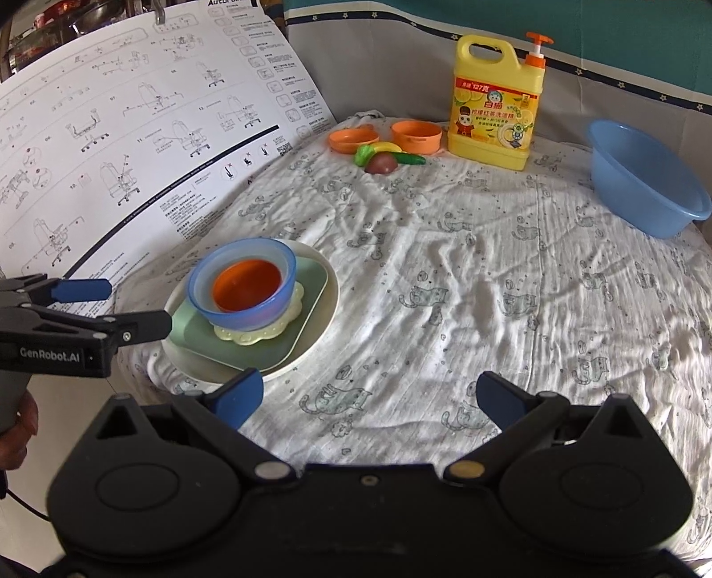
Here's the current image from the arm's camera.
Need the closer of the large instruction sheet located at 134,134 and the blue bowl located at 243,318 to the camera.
the blue bowl
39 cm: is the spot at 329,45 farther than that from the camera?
yes
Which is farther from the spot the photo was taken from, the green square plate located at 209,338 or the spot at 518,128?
the spot at 518,128
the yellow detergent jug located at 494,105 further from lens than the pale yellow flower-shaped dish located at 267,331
yes
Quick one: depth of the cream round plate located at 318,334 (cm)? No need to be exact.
27 cm
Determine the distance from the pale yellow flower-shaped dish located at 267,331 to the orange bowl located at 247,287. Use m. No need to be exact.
0.05 m
